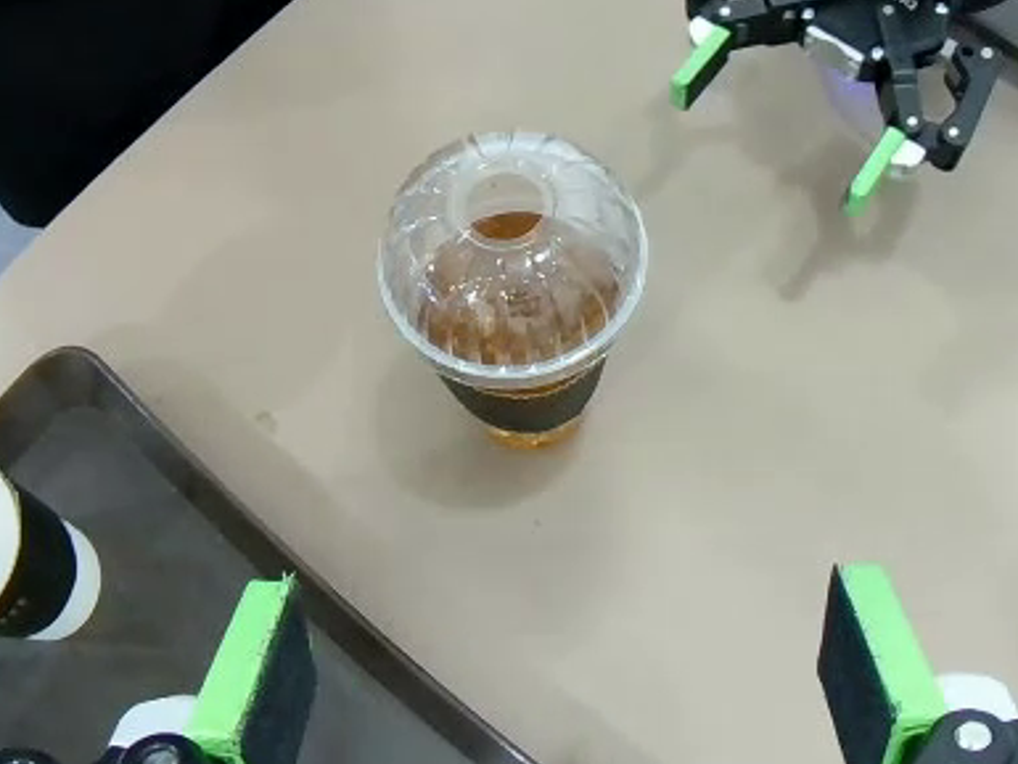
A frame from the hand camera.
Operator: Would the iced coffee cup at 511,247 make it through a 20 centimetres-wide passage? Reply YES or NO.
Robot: YES
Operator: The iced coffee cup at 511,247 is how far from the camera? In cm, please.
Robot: Estimated at 30.0 centimetres.
